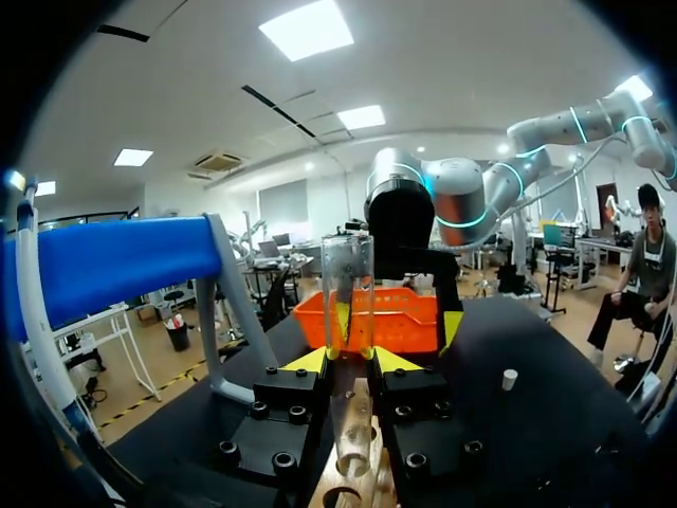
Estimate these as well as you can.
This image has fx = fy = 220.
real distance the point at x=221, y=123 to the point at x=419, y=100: 253cm.
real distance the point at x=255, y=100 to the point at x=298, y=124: 89cm.
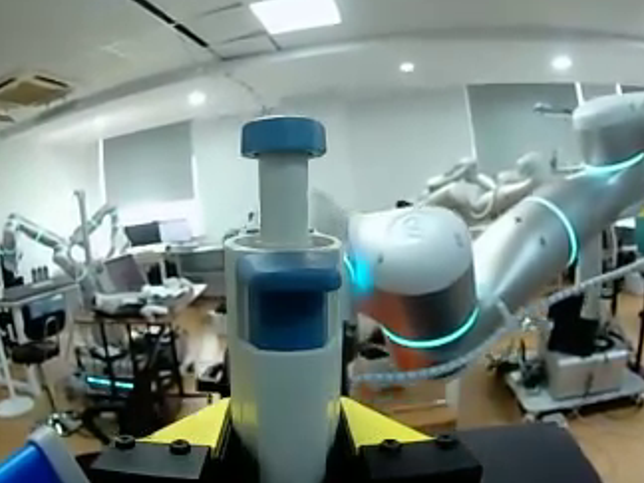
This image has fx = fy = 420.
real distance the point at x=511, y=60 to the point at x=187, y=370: 434cm.
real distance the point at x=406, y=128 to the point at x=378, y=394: 355cm.
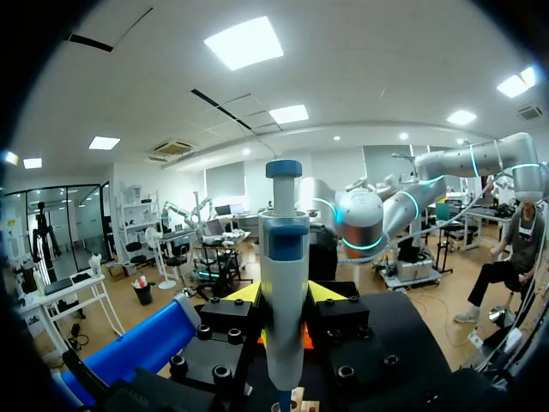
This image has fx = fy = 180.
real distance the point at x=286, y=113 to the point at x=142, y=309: 364cm.
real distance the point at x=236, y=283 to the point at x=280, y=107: 280cm.
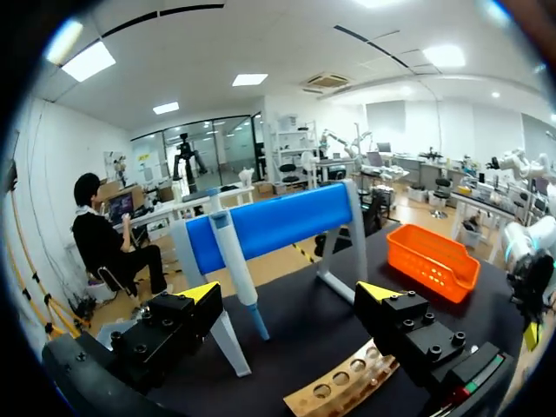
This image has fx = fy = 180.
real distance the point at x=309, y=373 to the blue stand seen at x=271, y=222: 27cm.
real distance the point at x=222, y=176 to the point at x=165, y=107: 287cm.
